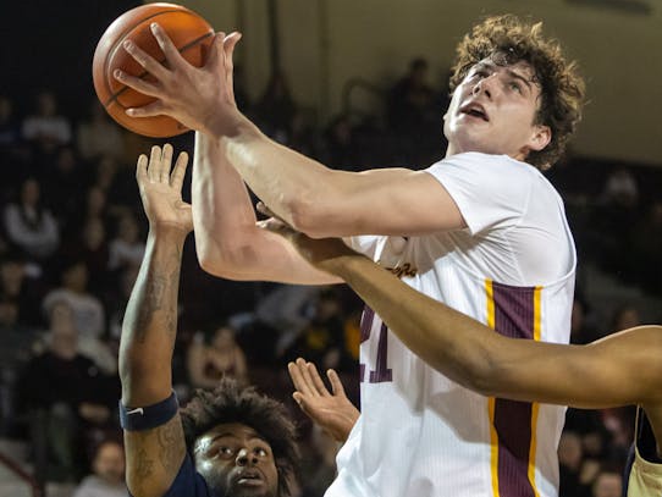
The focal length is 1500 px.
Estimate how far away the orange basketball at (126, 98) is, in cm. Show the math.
Edges: (152, 3), (152, 138)
Physical size ≈ 30.2 cm
Size in the image = 138 - 3 = 135 px
Depth = focal length * physical size / size in the image = 1500 * 30.2 / 135 = 335.6 cm
